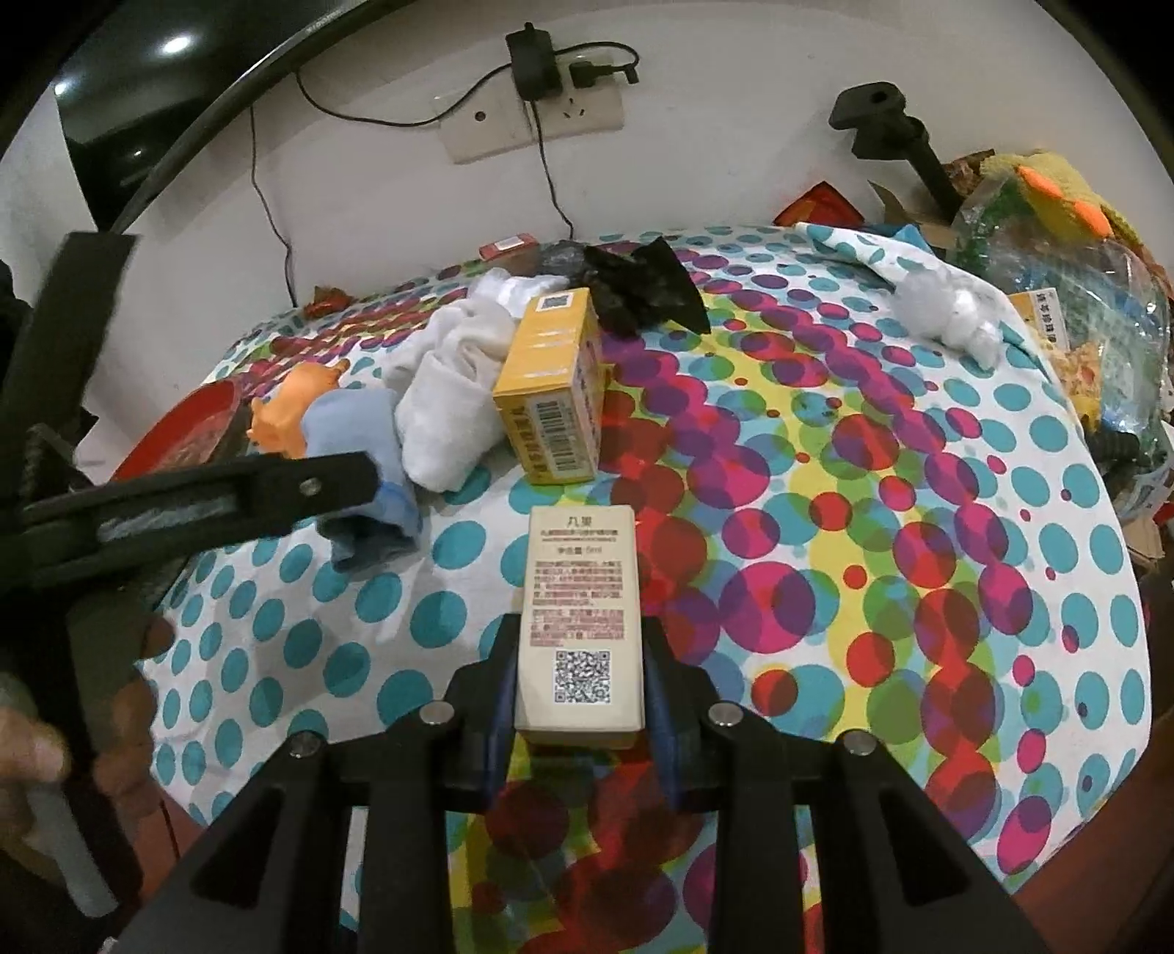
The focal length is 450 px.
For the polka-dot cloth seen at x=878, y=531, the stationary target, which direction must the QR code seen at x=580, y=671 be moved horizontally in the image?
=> right
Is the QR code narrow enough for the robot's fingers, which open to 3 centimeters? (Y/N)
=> Y
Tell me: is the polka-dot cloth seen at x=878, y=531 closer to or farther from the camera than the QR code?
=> farther
